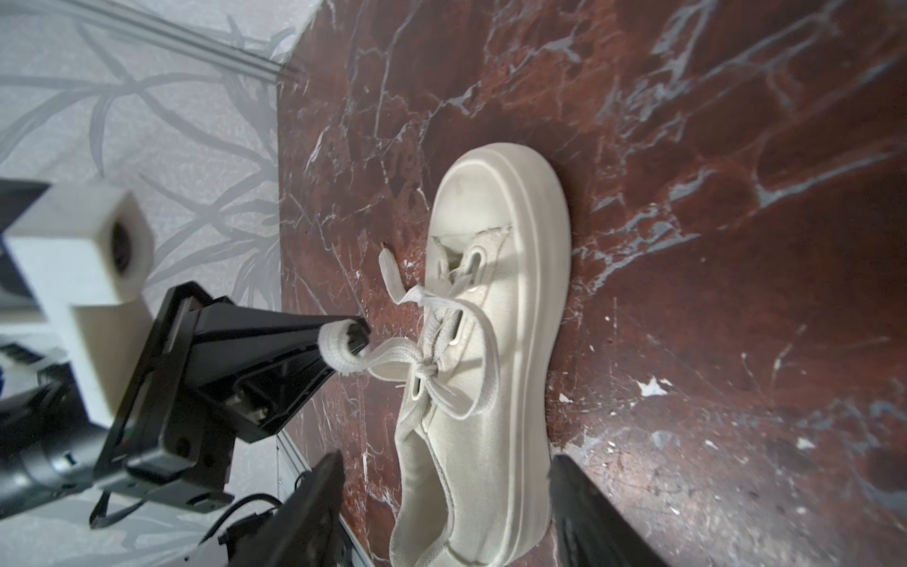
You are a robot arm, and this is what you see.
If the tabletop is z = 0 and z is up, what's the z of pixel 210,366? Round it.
Around 0.17 m
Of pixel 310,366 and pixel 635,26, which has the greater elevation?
Pixel 310,366
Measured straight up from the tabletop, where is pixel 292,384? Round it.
Around 0.13 m
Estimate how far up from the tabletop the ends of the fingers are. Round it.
Around 0.13 m
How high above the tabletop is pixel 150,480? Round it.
Around 0.19 m
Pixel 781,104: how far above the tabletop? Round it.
Around 0.00 m
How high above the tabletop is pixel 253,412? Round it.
Around 0.15 m
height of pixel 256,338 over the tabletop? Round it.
Around 0.15 m
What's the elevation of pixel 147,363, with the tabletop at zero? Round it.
Around 0.19 m
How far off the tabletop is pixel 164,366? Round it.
Around 0.19 m
